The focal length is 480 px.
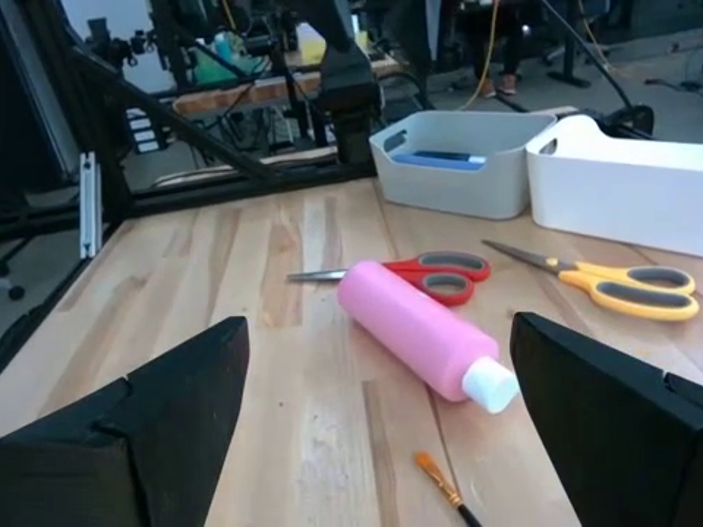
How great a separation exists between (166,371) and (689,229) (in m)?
0.459

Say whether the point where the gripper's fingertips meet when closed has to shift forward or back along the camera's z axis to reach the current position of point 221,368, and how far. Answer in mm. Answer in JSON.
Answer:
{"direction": "back", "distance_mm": 24}

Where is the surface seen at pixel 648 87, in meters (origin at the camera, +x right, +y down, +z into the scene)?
(2.403, -1.430, 3.840)

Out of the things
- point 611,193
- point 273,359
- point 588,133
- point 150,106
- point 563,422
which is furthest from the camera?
point 150,106

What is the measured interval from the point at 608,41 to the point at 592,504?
225.14 inches

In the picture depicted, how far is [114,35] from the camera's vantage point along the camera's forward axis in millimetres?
2140

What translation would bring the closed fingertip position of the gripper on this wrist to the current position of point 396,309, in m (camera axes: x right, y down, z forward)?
(0.023, 0.015, 0.233)

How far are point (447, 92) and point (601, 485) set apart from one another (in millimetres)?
4707

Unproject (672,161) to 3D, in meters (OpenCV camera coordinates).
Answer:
(0.335, -0.106, 0.495)

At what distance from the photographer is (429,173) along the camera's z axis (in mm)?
546

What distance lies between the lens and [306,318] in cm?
42.2

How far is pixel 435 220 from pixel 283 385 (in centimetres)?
28.2

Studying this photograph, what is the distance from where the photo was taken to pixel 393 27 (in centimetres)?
32.7

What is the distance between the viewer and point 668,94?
141.97 inches

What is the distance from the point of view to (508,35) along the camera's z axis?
13.847 feet

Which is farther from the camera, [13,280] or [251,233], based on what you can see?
[13,280]

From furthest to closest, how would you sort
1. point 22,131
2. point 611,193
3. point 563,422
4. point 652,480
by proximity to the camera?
point 22,131, point 611,193, point 563,422, point 652,480

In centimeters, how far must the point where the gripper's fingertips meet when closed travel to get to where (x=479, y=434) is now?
21.6

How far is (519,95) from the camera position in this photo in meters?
4.044

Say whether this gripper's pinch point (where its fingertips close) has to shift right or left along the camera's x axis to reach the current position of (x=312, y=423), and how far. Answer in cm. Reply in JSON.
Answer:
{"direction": "left", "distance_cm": 3.5}

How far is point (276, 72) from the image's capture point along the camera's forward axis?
1.746 metres

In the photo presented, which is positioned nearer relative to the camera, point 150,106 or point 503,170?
point 503,170

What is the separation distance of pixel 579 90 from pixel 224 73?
10.776 feet

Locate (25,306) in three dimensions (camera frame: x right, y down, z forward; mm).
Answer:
(-1645, 218, 2358)

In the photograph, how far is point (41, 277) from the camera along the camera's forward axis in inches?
103.94

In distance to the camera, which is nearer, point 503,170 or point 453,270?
point 453,270

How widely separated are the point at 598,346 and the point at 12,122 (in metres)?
4.086
